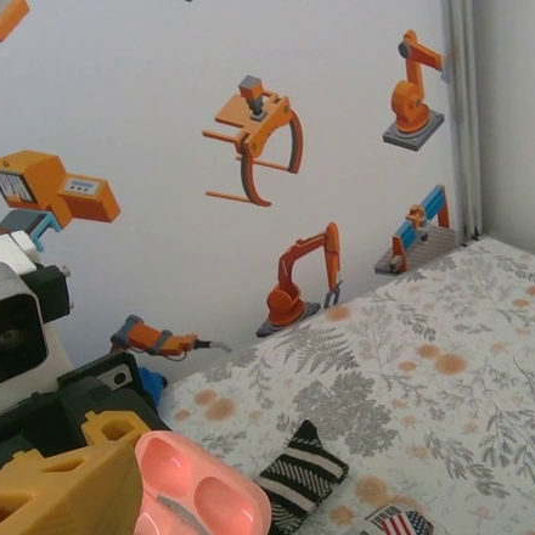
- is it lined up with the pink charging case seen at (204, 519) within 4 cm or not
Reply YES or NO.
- NO
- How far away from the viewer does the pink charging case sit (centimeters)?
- 15.6 cm
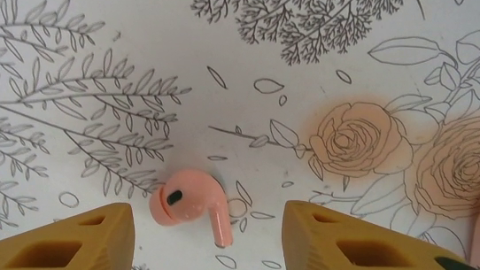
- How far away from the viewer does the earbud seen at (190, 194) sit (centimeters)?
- 10.7 cm
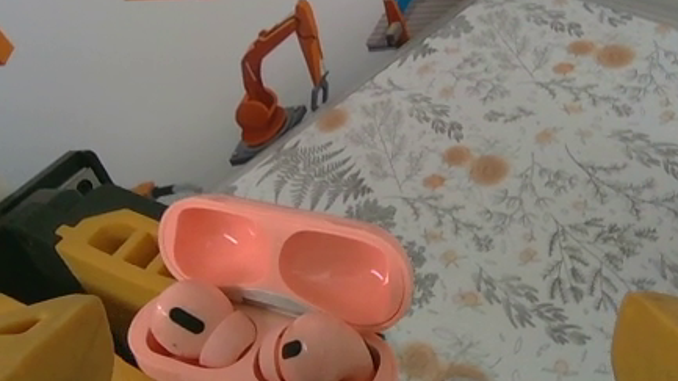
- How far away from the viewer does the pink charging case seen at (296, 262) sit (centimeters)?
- 13.1 cm
